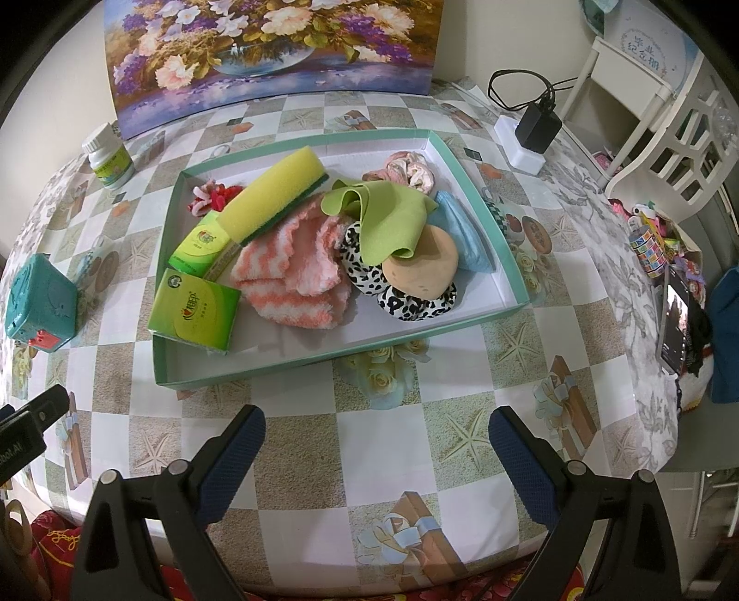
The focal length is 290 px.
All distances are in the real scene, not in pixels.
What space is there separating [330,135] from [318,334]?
0.709ft

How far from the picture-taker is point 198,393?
0.603ft

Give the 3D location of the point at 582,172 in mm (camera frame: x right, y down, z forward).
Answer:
(381, -281, 359)

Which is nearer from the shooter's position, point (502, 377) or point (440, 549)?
point (440, 549)

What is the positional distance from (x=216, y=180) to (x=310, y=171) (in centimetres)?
17.7

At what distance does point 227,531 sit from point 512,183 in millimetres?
465

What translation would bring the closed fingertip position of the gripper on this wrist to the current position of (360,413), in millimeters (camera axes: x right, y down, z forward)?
(-11, 25, 64)

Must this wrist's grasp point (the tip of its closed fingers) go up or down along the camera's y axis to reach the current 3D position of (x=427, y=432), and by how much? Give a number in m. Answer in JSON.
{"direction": "down", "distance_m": 0.040}

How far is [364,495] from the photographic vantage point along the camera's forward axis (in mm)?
167

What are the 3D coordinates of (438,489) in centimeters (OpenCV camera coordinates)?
(4.5, 11.5, 17.3)

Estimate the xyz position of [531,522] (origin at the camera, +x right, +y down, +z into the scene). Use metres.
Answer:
(0.128, 0.160, 0.163)

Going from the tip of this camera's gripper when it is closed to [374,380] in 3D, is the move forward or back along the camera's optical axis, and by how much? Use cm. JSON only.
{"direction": "forward", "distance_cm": 7.4}

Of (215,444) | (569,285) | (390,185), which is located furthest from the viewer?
(569,285)

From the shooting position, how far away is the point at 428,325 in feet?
0.72

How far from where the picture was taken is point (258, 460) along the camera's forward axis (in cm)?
17.0

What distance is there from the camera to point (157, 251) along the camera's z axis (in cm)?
22.3

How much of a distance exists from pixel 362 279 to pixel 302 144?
191mm

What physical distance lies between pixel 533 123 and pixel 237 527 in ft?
1.72

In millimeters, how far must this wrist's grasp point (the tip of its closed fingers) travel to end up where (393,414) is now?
72

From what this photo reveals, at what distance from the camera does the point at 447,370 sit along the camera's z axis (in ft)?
0.69

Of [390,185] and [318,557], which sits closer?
[318,557]

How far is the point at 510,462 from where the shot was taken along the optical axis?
0.08 meters

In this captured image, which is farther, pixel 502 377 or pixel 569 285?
pixel 569 285

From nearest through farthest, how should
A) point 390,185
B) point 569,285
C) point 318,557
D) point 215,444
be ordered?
point 215,444 → point 318,557 → point 390,185 → point 569,285

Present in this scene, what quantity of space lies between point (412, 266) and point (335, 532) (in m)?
0.18

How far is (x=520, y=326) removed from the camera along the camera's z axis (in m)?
0.23

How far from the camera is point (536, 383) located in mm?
215
